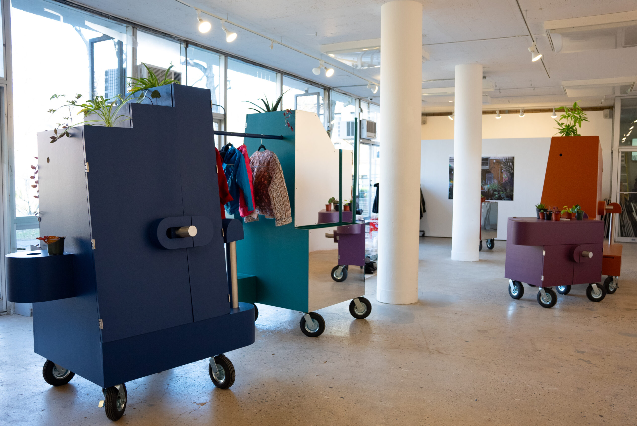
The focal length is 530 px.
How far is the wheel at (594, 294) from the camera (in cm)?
602.6
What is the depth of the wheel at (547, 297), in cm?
561.2
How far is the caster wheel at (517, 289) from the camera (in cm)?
612.8
